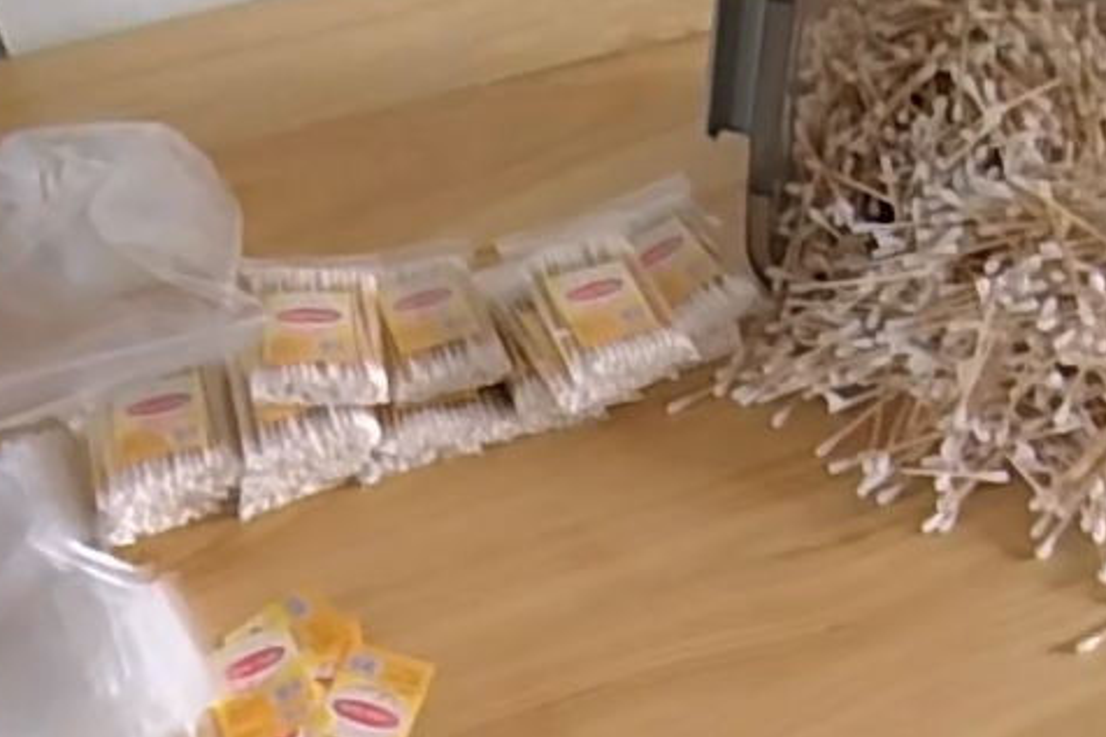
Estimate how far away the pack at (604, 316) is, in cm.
62.9
